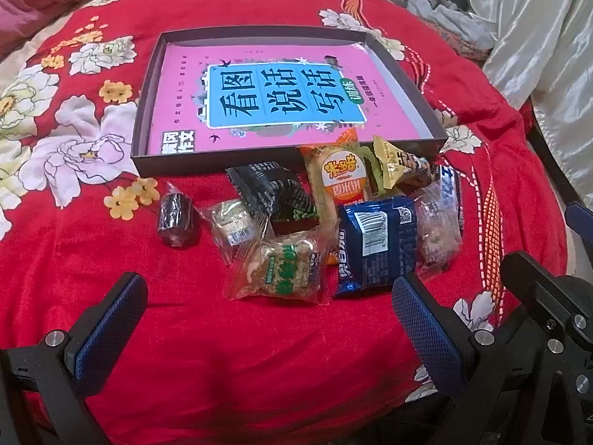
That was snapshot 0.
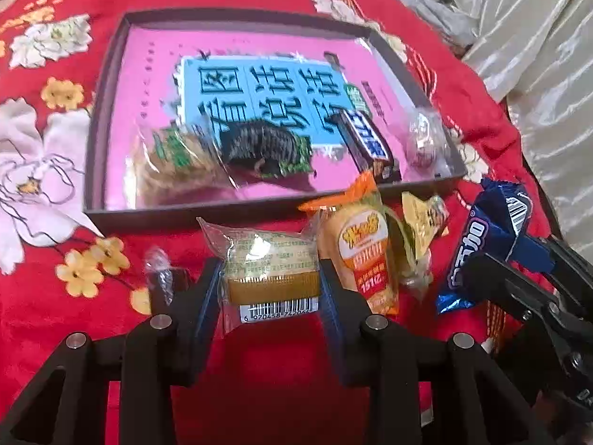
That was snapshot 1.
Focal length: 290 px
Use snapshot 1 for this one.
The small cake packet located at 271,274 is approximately 3.5 cm in width.
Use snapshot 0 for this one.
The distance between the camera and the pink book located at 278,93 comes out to 31.2 cm.
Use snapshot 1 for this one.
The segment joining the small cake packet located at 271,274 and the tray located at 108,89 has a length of 19.6 cm.
